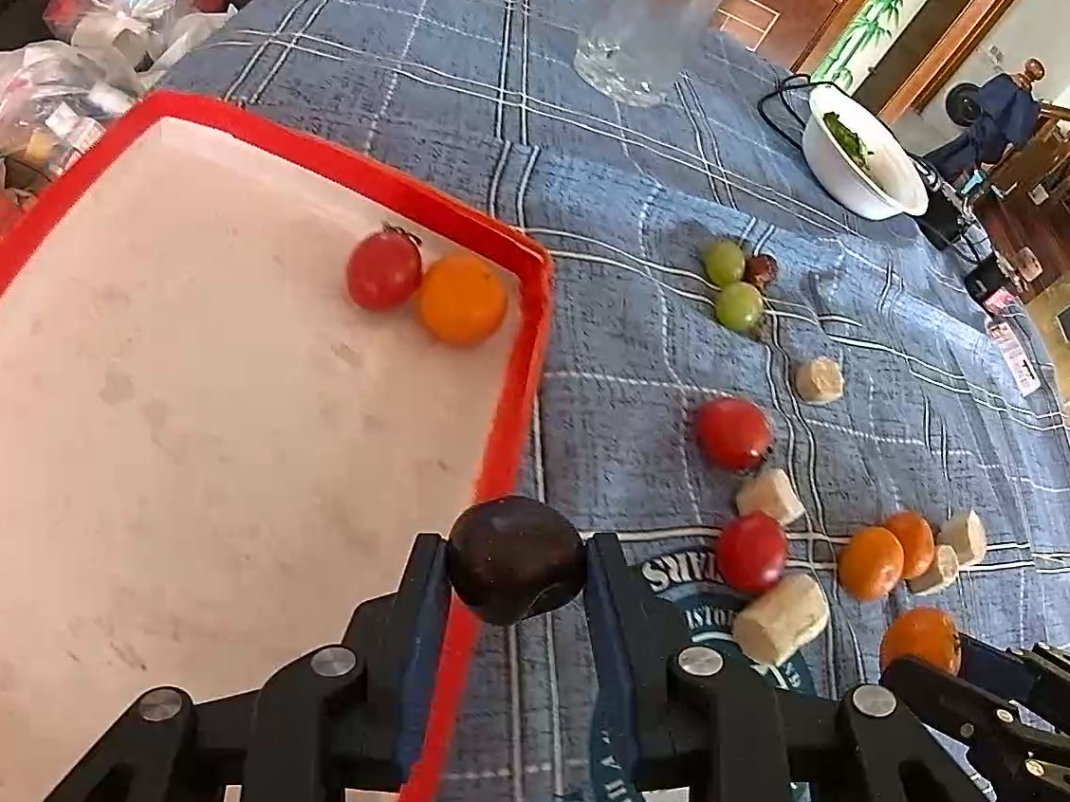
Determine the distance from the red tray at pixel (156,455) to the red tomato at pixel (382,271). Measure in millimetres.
106 millimetres
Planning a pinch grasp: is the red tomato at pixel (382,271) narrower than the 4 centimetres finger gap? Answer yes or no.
Yes
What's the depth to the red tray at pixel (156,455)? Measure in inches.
7 inches
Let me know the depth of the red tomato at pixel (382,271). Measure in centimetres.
21 centimetres
